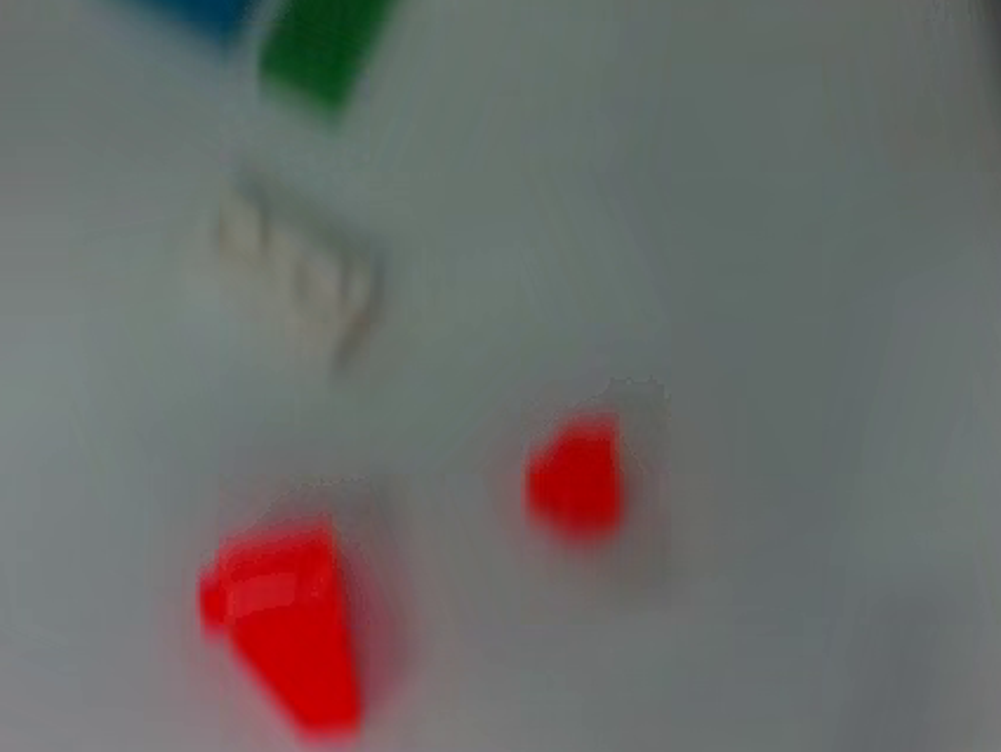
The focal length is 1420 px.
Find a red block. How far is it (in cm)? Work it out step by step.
Location: (272, 599)
Endpoints: (264, 536), (289, 718)
Apparent size = sqrt((289 - 264)**2 + (718 - 536)**2) = 184 px
Real size ~ 3.0 cm
Distance = focal length * real size / apparent size = 1420 * 3.0 / 184 = 23.2 cm
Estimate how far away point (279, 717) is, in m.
0.241
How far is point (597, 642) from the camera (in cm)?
24.4
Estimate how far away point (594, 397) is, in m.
0.250
